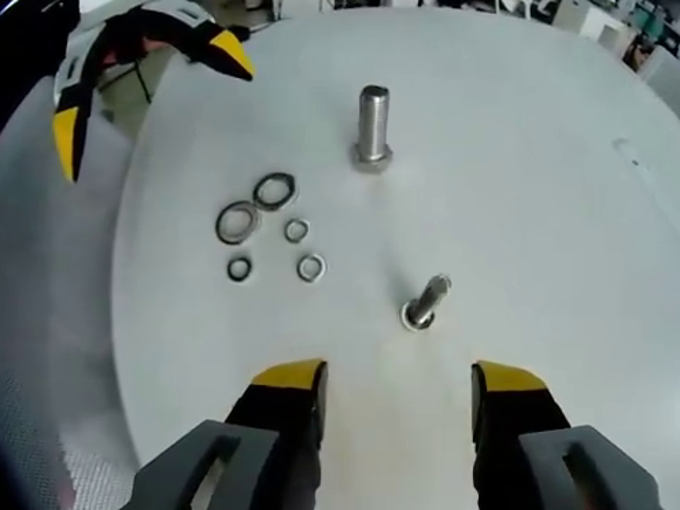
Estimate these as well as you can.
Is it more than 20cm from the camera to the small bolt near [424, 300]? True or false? false
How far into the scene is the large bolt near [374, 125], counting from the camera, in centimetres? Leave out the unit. 17.6
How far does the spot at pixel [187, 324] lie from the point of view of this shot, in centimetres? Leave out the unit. 17.1
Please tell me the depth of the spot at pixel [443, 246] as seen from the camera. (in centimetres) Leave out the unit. 18.2
